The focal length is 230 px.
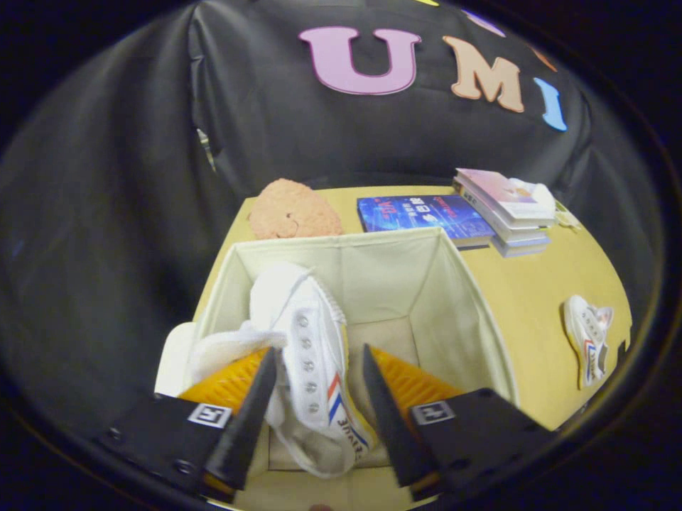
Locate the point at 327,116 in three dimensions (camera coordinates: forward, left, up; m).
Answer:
(0.542, 0.030, 0.450)

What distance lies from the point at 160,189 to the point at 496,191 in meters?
0.794

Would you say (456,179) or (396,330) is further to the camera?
(456,179)

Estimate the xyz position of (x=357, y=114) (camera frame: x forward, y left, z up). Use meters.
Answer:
(0.545, -0.055, 0.458)

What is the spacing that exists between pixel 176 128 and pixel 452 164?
83.5 centimetres

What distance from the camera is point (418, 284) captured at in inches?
9.98

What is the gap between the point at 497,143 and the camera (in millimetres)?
582

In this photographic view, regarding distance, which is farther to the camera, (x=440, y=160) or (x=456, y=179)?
(x=440, y=160)

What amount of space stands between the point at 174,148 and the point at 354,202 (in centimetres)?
50.0

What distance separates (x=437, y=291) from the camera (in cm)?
21.6

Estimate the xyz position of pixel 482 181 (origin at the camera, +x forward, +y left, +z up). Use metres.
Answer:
(0.472, -0.352, 0.212)

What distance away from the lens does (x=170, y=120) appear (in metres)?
0.372

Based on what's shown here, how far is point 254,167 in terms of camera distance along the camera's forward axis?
2.057 ft

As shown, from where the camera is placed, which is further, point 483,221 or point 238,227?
point 238,227

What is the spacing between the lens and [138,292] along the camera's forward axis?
15.10 inches

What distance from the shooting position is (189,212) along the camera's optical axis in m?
0.530

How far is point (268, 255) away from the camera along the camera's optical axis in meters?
0.216

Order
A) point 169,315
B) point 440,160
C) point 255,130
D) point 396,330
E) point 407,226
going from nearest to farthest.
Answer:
point 396,330, point 407,226, point 169,315, point 255,130, point 440,160

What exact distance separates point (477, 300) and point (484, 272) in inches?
10.95

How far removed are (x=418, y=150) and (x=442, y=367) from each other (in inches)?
26.88

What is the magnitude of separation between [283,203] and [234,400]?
345mm

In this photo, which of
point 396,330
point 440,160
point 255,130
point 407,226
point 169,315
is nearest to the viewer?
point 396,330

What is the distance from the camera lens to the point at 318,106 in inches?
20.33
